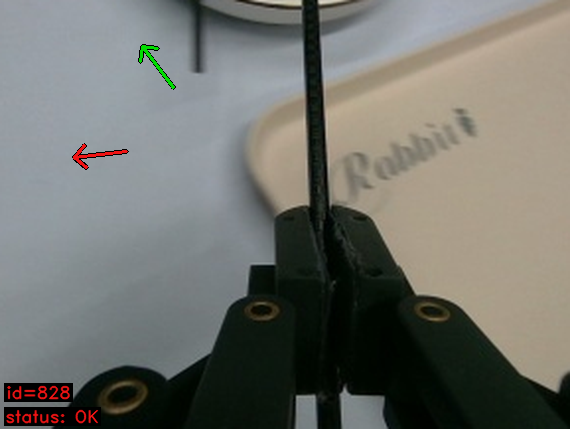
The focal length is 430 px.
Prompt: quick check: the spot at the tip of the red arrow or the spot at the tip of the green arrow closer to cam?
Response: The spot at the tip of the red arrow is closest.

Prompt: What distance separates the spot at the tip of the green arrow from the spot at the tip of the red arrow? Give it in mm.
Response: Somewhere around 81 millimetres.

